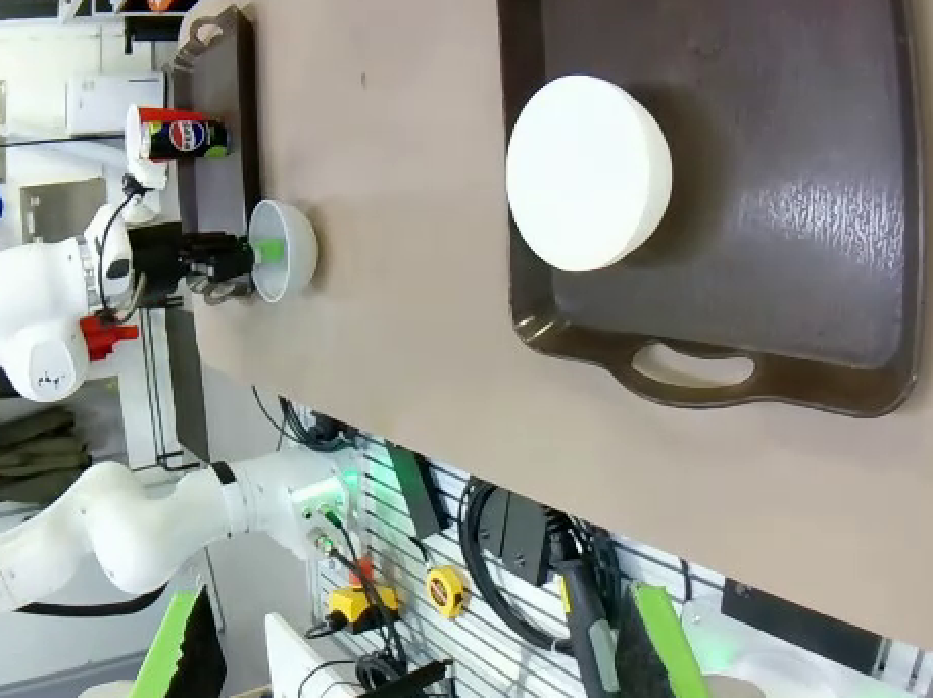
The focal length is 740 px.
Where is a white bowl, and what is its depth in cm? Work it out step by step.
Location: (282, 278)
Edge pixels: (278, 203), (290, 294)
Apparent size = √((290 - 278)² + (294 - 203)²) = 92 px
True size ≈ 9.9 cm
Distance from the camera = focal length × true size / apparent size = 740 × 9.9 / 92 = 79.6 cm
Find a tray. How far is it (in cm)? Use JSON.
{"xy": [768, 60], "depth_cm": 33.1}
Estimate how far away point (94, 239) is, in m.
0.699
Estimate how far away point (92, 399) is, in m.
3.923
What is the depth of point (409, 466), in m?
0.974
